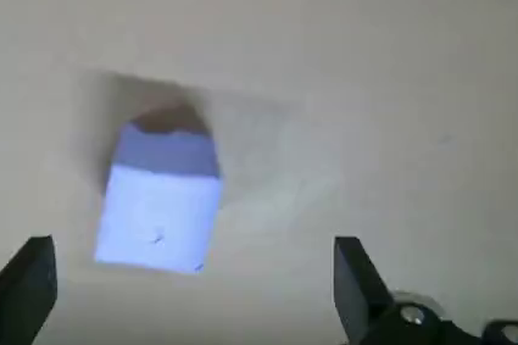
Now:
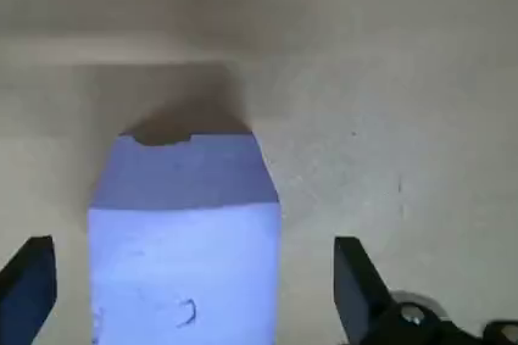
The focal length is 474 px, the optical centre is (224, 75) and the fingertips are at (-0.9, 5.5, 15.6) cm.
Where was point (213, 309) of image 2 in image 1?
[172, 236]
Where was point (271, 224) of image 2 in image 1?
[214, 193]
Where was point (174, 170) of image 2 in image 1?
[161, 152]
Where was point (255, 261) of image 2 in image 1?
[199, 212]
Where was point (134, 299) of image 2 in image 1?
[127, 226]
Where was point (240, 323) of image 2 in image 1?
[183, 248]
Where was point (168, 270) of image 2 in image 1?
[150, 212]
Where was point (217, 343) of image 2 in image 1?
[170, 257]
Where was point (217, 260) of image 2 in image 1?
[178, 209]
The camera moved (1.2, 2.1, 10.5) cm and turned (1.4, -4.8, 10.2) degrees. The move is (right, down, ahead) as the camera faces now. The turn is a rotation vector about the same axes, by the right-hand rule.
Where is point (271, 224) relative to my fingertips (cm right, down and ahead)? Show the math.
Match in image 1: (214, 193)
Lens distortion: small, but the parallax is too slight for a reliable depth
Depth ~ 13.9 cm
Right of the camera = (x - centre x) * depth / focal length = (271 - 224) * 13.9 / 474 = 1.4 cm
Down from the camera = (y - centre y) * depth / focal length = (224 - 75) * 13.9 / 474 = 4.4 cm
From the fingertips = (right, down, depth) - fingertips = (1.4, 4.4, 13.9) - (-0.9, 5.5, 15.6) = (2.3, -1.1, -1.7) cm
Between the fingers? maybe
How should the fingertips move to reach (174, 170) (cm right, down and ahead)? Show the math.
Match in image 1: (161, 152)
Lens distortion: small
Without the rotation = (161, 152) rotated by (-1.4, 4.8, -10.2) degrees = (216, 170)
Shift in x = 216 - 174 = 42 px
Pixels from centre = 216 - 224 = -8 px
Depth = (focal length * move right - pixels from centre * move ahead) / shift = (474 * 1.2 - (-8) * 10.5) / 42 = (568.8 - (-84)) / 42 = 652.8 / 42 = 15.5 cm
Right of the camera = (x - centre x) * depth / focal length = (174 - 224) * 15.5 / 474 = -1.6 cm
Down from the camera = (y - centre y) * depth / focal length = (170 - 75) * 15.5 / 474 = 3.1 cm
From the fingertips = (right, down, depth) - fingertips = (-1.6, 3.1, 15.5) - (-0.9, 5.5, 15.6) = (-0.7, -2.4, -0.1) cm
Between the fingers? no
